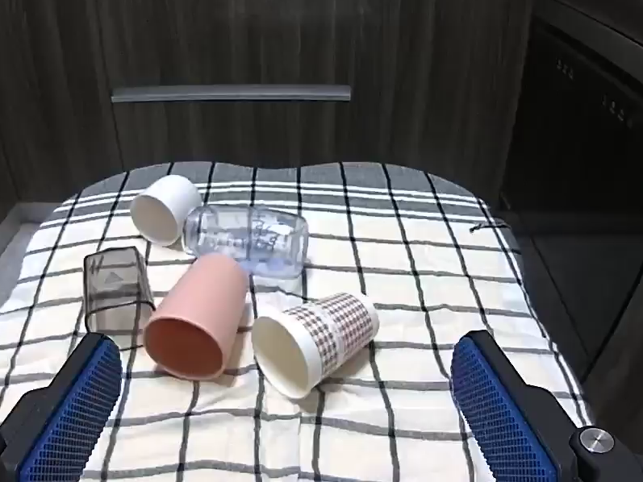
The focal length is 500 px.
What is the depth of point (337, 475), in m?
0.331
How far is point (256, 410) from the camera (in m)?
0.382
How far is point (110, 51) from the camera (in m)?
1.115
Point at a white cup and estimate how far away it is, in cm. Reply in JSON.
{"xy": [159, 213], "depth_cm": 55.0}
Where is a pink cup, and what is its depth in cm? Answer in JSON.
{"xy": [190, 334], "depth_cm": 40.7}
